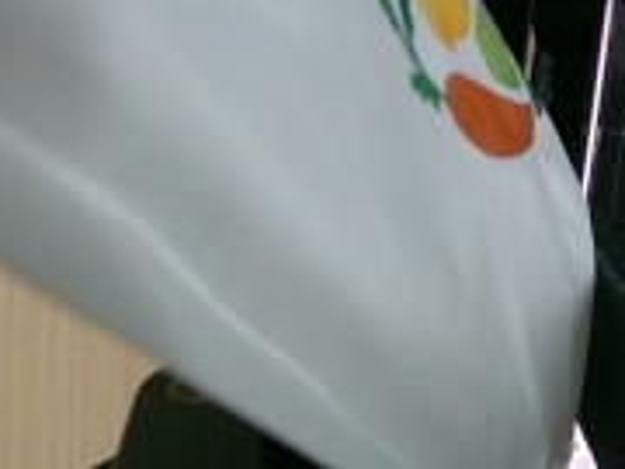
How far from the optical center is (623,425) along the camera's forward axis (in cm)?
7.6

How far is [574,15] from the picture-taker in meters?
1.845

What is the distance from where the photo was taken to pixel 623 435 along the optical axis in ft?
0.250

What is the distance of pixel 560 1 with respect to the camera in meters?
1.849

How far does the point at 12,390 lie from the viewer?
294 mm

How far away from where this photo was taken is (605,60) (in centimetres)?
186.3

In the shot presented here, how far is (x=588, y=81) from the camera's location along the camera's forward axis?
1.867 meters

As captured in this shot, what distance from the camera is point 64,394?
1.070 feet

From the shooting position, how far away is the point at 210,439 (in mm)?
66
